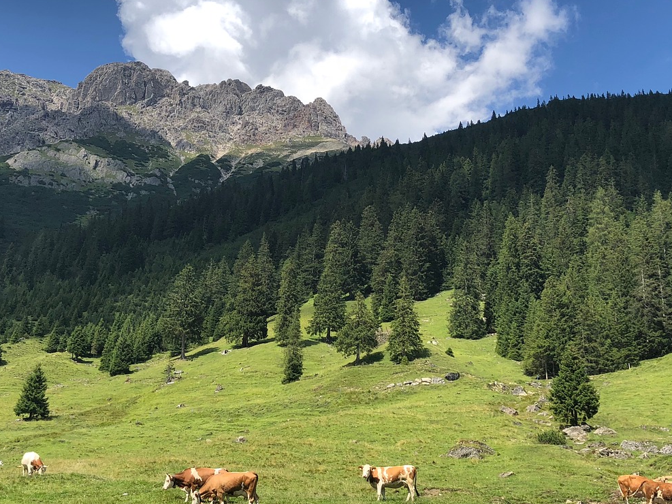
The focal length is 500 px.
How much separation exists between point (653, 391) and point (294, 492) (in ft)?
216

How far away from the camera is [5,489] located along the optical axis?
104ft

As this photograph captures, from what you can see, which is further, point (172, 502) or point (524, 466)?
point (524, 466)

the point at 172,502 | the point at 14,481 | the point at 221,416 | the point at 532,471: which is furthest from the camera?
the point at 221,416

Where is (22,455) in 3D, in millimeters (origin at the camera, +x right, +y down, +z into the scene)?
(-32799, 21394, 52322)

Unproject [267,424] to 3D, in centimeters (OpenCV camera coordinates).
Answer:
(-885, 2248, 6524)

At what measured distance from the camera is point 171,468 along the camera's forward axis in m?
39.2

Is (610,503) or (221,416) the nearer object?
(610,503)

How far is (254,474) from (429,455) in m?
24.9

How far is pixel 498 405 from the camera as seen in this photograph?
67218 millimetres

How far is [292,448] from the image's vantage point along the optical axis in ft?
168

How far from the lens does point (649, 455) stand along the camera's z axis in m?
45.1

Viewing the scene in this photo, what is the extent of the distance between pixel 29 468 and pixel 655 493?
43.8m

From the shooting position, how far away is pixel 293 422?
63.7m

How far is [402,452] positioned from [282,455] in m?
11.5

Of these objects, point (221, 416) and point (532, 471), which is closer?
point (532, 471)

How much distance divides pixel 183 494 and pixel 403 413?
39.9 meters

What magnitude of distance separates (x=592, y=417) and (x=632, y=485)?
32922 millimetres

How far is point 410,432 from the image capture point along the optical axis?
56.5 meters

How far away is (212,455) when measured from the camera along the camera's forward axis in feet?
153

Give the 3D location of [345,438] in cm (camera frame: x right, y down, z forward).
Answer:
(102, 2060, 5557)

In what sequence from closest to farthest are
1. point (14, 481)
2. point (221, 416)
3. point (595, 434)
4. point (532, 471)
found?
point (14, 481) → point (532, 471) → point (595, 434) → point (221, 416)

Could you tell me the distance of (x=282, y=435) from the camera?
57.3m
